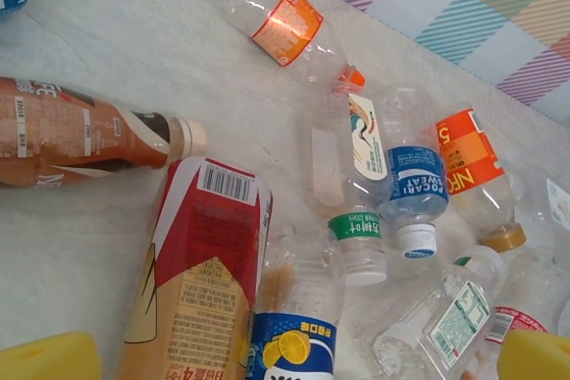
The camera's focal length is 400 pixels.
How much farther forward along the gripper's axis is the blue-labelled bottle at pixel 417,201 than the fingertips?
I'd say 23.2 cm.
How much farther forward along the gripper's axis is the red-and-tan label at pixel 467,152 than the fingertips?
I'd say 31.2 cm.
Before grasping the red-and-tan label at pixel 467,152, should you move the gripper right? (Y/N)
Y
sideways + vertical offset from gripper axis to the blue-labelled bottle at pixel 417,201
Shift 10.2 cm to the right and 7.3 cm down.
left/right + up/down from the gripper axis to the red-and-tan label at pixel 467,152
The alignment correction needed for the red-and-tan label at pixel 467,152 in the end effector's frame is 17.3 cm to the right and 5.8 cm down.
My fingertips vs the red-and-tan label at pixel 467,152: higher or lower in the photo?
In the photo, the fingertips appear lower than the red-and-tan label at pixel 467,152.
